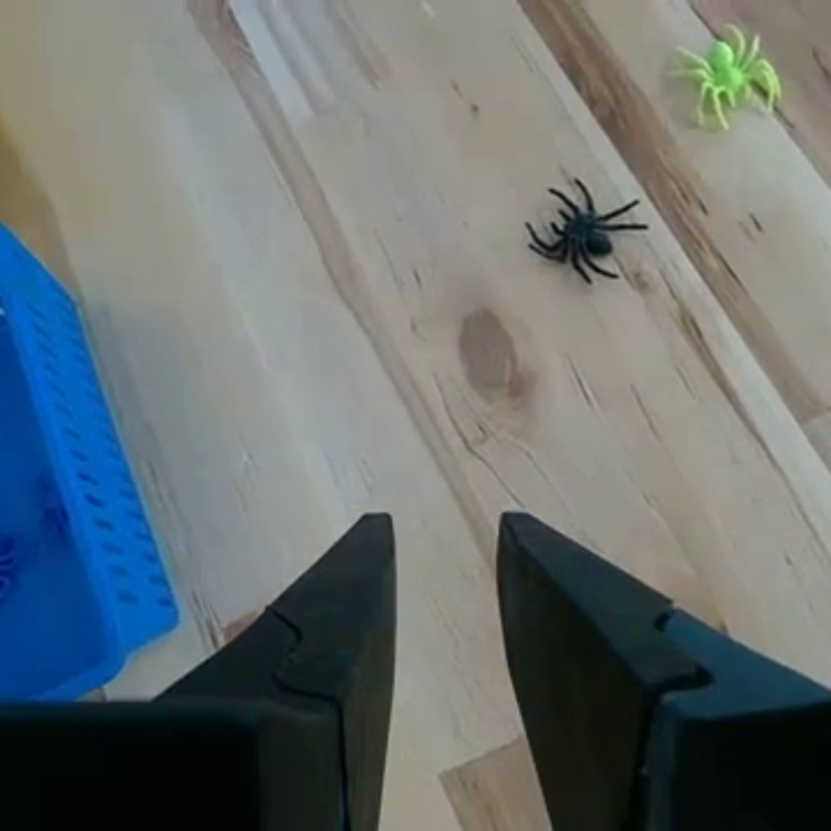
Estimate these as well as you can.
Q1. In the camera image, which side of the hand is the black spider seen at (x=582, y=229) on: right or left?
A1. Right

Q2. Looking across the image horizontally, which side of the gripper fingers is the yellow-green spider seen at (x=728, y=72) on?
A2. Right

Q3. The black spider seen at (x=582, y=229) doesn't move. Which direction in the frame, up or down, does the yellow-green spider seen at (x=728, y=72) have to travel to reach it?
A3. Down

